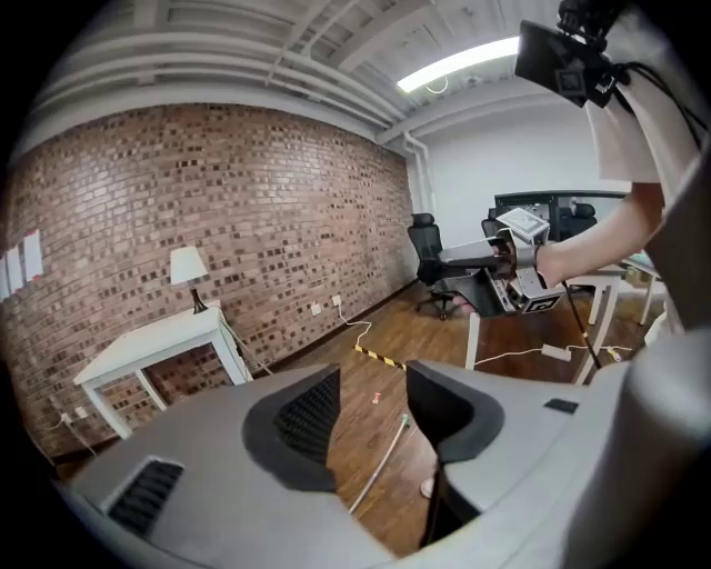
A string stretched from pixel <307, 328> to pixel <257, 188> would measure 1.2 meters.
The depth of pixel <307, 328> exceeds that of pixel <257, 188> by 0.4 meters.
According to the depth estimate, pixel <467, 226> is 2.2 meters from the camera.
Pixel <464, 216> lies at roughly 2.1 meters from the camera.
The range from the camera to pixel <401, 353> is 1.2 meters.
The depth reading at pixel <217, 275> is 0.9 meters.
